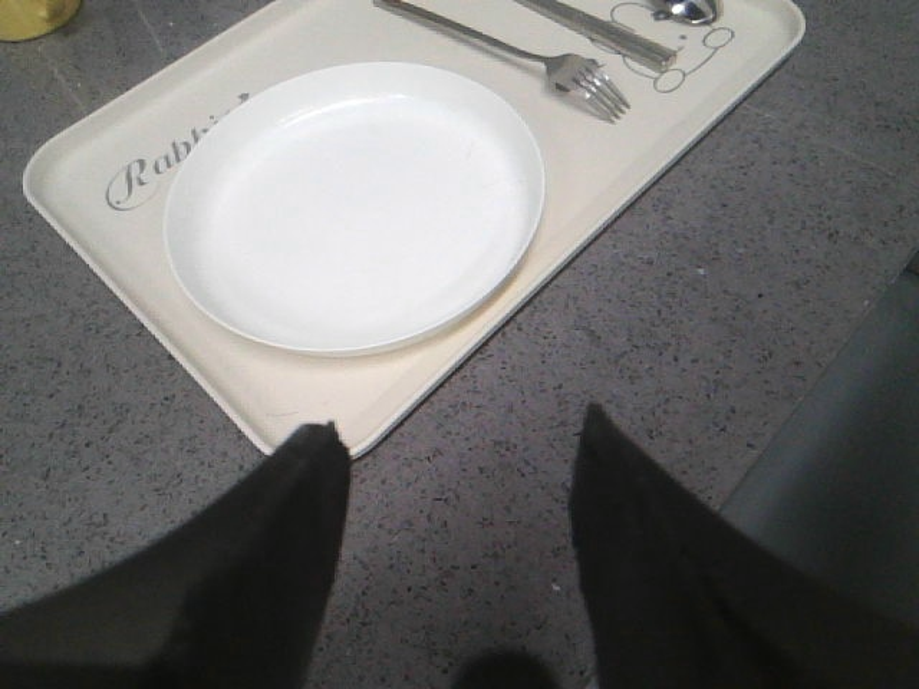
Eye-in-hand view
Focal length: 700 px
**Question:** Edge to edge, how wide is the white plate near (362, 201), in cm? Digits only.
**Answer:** 18.1

